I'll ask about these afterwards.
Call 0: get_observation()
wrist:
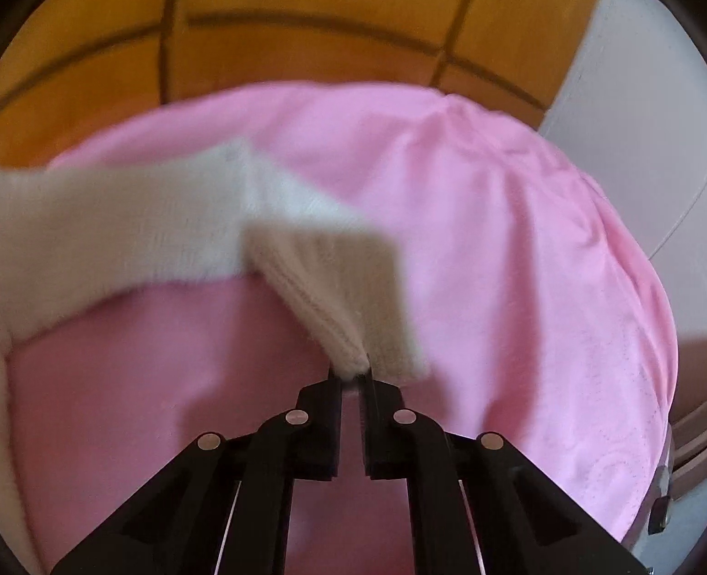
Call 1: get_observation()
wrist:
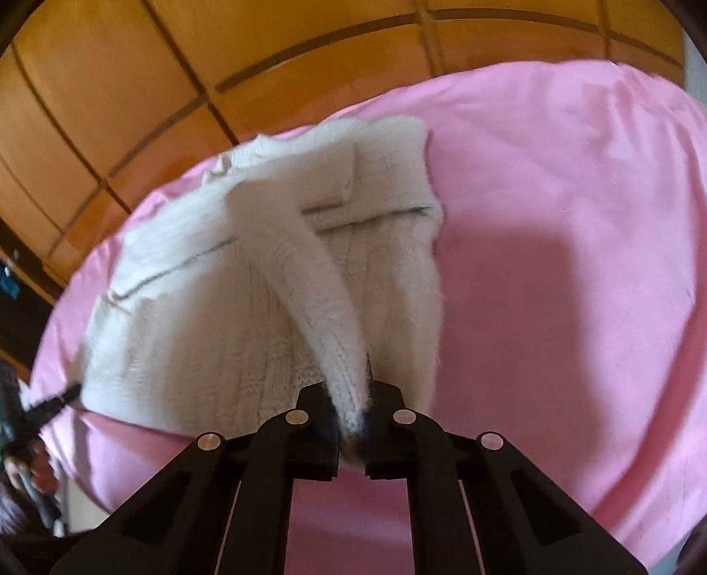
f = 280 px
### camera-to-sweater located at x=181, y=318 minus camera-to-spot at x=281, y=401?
7.4 centimeters.

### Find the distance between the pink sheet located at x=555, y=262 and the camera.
16.3 centimeters.

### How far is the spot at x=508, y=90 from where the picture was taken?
28.1 centimeters.

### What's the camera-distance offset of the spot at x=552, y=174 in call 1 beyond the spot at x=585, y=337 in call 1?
7.3 centimeters.

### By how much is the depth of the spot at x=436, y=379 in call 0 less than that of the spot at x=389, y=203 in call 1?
7.1 centimeters.

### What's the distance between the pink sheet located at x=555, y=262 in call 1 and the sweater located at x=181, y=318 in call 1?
32.6 centimeters.

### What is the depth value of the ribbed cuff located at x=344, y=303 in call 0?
14.1 centimeters.

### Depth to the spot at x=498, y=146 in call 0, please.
34.4 centimeters.

